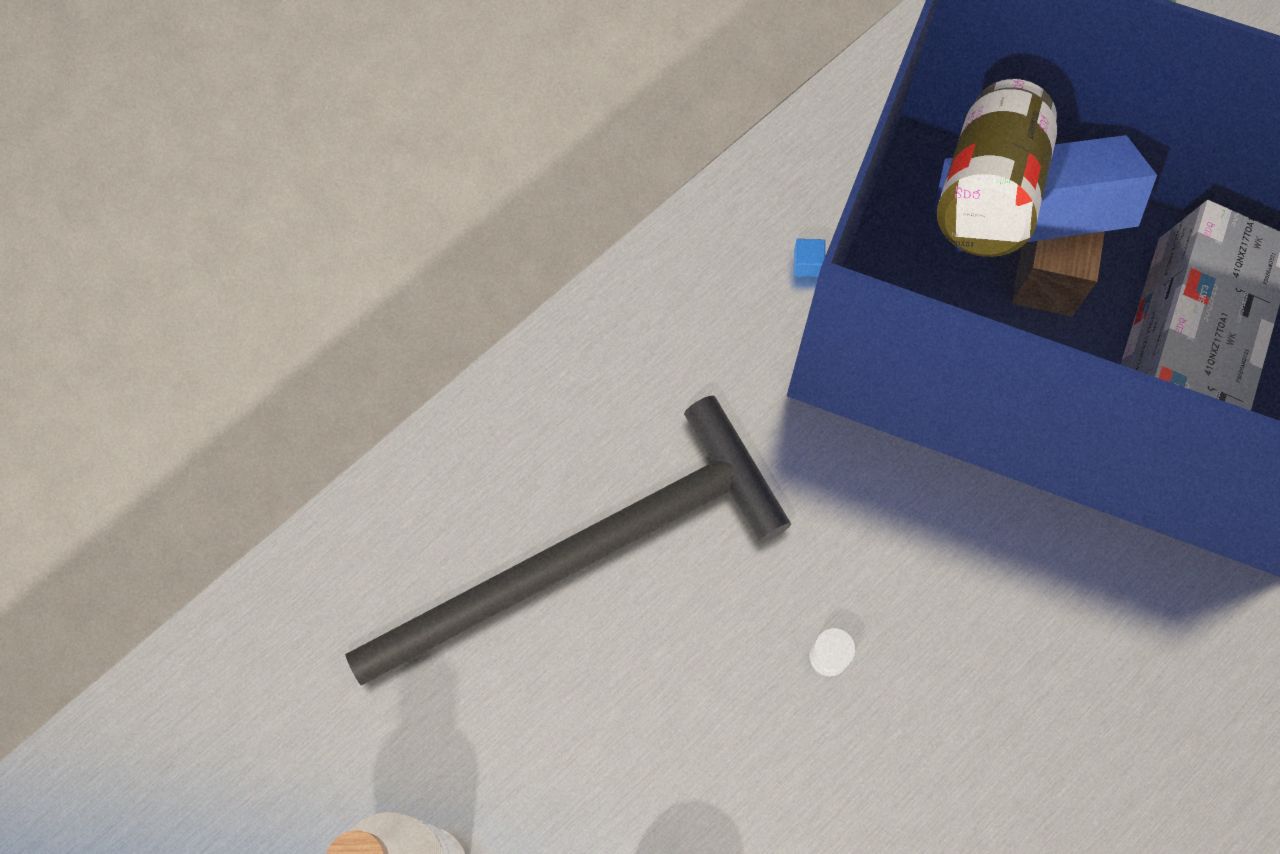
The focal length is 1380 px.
> Which of the two, the jar or the block at (809, 257), is further from the camera?
the block
> Tell me the distance from the viewpoint to the hammer.
around 971 mm
> How far is the hammer at (592, 544) away from the cylinder at (832, 652)?
around 181 mm
> How wide does the jar measure?
around 59 mm
> How far is the jar at (999, 169) located from the block at (809, 257)?
around 219 mm
